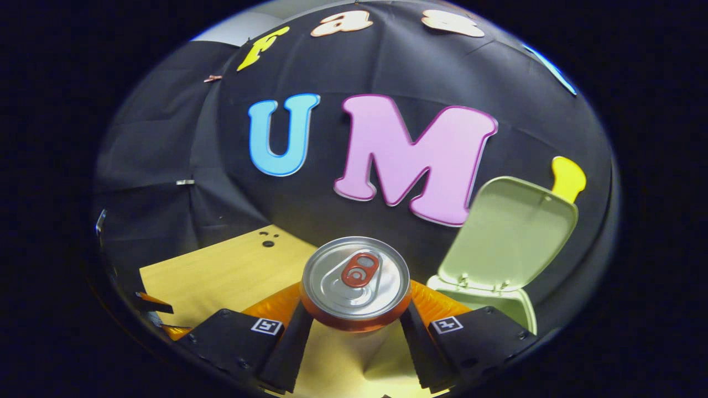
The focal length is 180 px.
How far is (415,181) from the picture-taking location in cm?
37.7

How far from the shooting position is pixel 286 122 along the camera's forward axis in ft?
1.488

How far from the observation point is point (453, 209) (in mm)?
361

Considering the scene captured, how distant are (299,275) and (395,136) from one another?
0.543 metres

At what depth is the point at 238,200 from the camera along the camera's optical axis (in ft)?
2.306

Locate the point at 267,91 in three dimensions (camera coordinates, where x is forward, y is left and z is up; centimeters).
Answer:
(41.4, 28.2, 41.6)

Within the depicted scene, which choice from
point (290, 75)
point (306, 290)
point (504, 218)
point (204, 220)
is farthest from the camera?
point (204, 220)

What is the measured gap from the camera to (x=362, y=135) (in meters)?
0.385

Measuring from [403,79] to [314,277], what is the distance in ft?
1.425

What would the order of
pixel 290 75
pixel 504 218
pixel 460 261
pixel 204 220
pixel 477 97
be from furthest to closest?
1. pixel 204 220
2. pixel 290 75
3. pixel 477 97
4. pixel 460 261
5. pixel 504 218

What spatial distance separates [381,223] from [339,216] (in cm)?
13.0

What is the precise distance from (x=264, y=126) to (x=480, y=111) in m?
0.596

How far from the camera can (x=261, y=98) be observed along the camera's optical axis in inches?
16.87

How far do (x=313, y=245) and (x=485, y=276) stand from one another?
62.4 centimetres

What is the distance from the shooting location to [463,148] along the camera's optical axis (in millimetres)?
300

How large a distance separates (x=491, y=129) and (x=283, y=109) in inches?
21.77

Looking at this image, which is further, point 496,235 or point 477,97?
point 477,97

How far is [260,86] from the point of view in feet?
1.333

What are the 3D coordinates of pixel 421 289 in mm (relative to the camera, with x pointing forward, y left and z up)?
(114, -50, -73)

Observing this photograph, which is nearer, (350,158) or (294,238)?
(350,158)

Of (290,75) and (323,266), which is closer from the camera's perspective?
(323,266)

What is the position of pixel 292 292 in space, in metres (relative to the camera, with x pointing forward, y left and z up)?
(0.111, 0.046, -0.073)

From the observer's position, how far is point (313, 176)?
1.654ft
